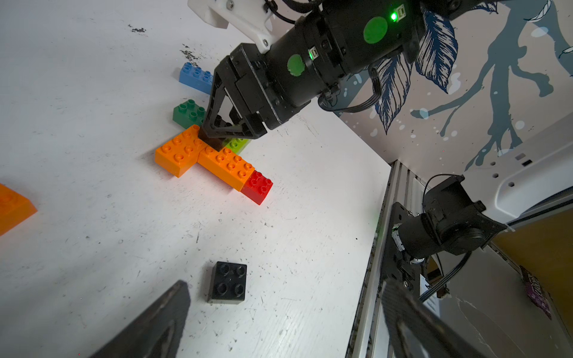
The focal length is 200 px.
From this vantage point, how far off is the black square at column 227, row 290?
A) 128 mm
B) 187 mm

B

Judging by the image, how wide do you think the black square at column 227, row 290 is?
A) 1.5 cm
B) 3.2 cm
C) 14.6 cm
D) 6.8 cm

B

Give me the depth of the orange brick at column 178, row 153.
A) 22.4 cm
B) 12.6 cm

A

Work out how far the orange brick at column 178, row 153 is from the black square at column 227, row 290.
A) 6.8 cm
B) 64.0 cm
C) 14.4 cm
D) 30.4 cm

C

